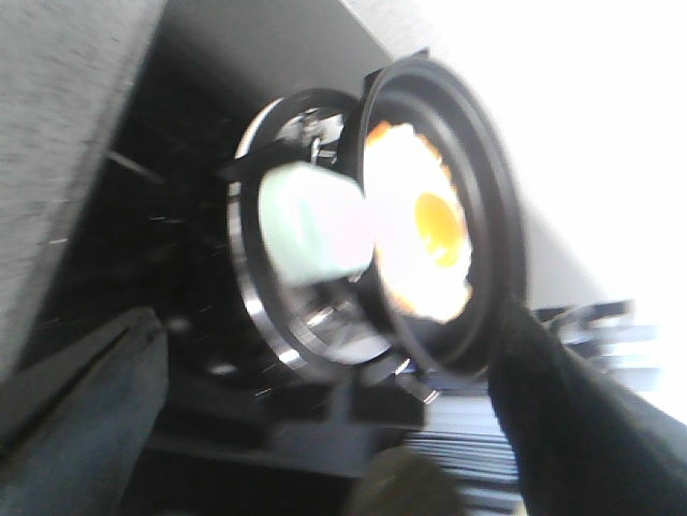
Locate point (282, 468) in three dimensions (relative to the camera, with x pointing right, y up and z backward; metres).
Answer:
(-0.030, -0.115, -0.260)

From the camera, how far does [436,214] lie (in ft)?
0.89

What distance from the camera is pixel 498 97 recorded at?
600 millimetres

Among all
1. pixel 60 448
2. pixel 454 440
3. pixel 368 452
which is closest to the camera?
pixel 60 448

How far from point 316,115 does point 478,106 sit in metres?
0.10

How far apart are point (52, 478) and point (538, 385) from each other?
0.237 feet

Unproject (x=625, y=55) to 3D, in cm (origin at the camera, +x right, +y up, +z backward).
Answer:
(27.8, 17.7, -52.6)

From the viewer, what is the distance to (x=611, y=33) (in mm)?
505

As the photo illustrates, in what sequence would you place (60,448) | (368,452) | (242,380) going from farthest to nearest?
(368,452) > (242,380) > (60,448)

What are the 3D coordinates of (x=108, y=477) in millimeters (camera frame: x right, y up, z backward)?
(-36, -37, -81)

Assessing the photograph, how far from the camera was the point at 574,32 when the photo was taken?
0.51m

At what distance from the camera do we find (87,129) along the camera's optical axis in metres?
0.22

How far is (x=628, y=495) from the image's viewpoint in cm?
6.8

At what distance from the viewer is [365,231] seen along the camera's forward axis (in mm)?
171

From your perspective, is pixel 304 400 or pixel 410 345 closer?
pixel 410 345

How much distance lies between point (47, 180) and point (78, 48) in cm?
6.0

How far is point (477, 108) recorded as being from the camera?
311mm

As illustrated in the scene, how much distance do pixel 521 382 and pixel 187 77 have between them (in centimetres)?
22.4

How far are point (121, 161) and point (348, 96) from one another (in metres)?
0.15

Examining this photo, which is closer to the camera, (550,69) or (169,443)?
(169,443)

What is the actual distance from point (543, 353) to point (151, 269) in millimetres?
179

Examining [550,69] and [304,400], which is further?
[550,69]

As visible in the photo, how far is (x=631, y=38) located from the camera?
0.51 metres
